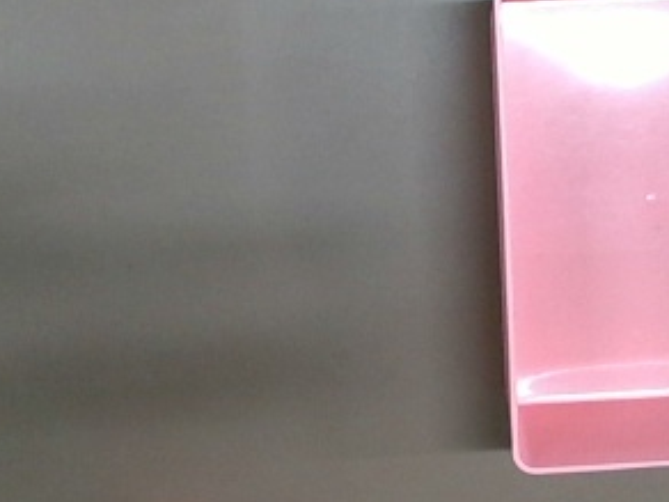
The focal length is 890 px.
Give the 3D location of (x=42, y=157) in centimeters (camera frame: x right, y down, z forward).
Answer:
(-21.4, -6.9, 65.9)

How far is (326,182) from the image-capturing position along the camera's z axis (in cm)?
65.0

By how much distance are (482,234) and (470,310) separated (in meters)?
0.058

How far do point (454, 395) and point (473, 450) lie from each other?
0.152ft

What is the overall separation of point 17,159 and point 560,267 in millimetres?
408

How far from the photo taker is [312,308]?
0.668m

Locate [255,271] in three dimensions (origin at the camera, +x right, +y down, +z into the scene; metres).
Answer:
(-0.058, 0.015, 0.665)

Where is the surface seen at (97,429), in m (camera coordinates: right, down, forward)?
(-0.182, 0.137, 0.695)

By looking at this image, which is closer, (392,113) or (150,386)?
(392,113)

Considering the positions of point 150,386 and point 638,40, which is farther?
point 150,386

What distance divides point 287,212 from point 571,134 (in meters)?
0.214

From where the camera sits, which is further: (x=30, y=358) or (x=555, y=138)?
(x=30, y=358)

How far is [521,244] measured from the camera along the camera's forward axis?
0.650 m

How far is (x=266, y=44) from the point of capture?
635mm

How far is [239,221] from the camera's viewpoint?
2.162ft

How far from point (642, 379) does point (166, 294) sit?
364mm

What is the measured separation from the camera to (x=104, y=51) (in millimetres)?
642

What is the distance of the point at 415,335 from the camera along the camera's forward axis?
667mm

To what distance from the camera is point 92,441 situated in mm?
696

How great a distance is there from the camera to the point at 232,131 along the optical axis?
0.648 metres

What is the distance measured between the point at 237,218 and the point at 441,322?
170 millimetres
